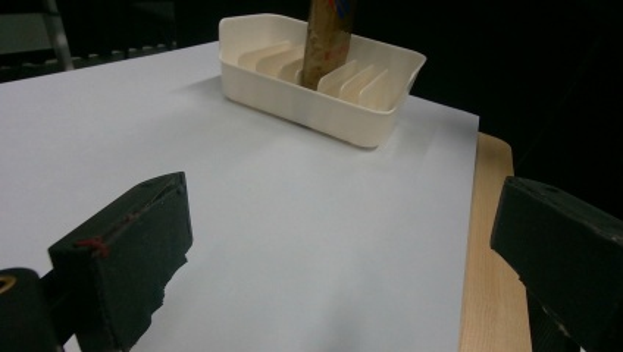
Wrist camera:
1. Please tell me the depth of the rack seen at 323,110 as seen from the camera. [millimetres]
approximately 351 mm
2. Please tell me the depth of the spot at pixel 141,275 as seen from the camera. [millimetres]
approximately 68 mm
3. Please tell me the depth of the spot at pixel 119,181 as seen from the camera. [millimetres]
approximately 252 mm
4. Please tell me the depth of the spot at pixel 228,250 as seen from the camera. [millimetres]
approximately 215 mm
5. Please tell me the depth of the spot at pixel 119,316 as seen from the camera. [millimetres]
approximately 61 mm
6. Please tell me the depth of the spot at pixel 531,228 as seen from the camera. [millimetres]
approximately 75 mm
